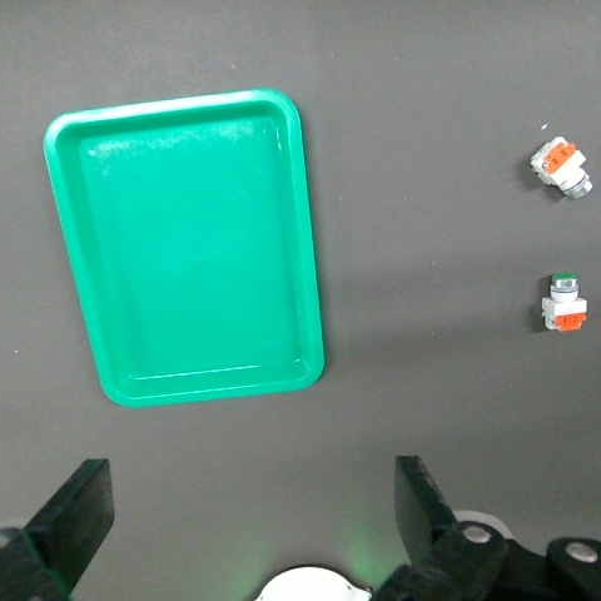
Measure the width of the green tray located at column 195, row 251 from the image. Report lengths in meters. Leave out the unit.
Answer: 0.265
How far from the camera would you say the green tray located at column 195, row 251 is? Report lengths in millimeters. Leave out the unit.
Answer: 551
